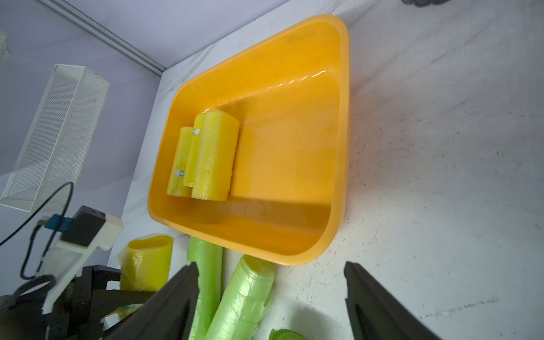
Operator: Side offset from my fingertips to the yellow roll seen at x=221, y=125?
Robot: left 7.9 centimetres
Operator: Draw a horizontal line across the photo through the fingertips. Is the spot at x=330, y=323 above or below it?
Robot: below
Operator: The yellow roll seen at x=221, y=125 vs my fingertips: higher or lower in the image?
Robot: higher
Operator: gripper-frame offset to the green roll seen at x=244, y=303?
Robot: left 2.8 centimetres, down 13.3 centimetres, forward 6.2 centimetres
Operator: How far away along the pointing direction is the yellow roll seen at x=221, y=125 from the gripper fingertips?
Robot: approximately 24.2 centimetres
